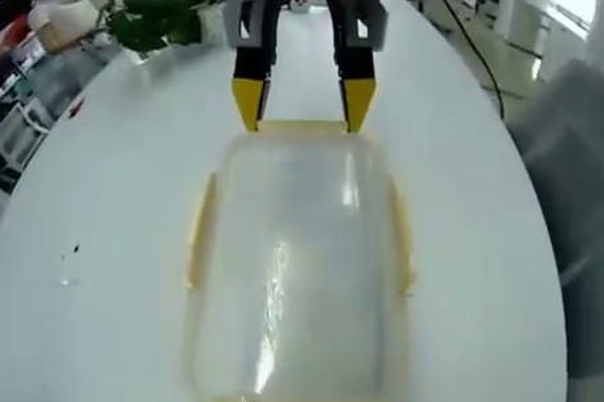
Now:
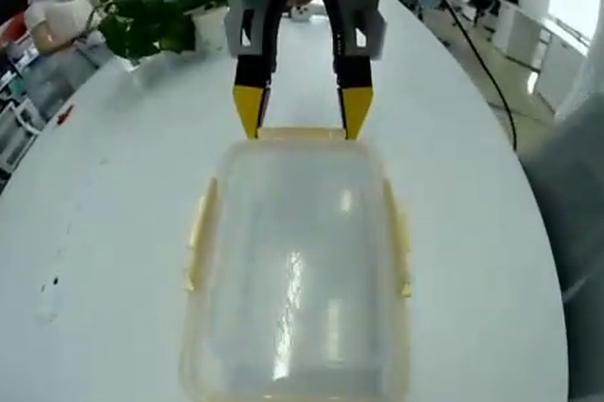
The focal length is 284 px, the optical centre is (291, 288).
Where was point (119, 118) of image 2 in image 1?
[130, 110]
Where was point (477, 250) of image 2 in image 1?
[466, 216]
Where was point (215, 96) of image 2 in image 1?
[216, 89]
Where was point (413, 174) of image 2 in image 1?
[404, 151]
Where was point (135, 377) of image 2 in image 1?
[146, 337]
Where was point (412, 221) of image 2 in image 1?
[403, 191]
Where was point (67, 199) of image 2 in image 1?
[81, 185]
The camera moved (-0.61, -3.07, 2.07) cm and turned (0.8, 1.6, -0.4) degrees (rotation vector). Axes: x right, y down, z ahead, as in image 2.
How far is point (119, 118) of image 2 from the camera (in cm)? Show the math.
Same point in image 1: (130, 110)
Lens distortion: too large to triangulate
Depth by eye ~ 40.5 cm
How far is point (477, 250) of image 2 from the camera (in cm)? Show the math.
Same point in image 1: (466, 216)
Lens distortion: too large to triangulate
Depth by eye ~ 22.0 cm
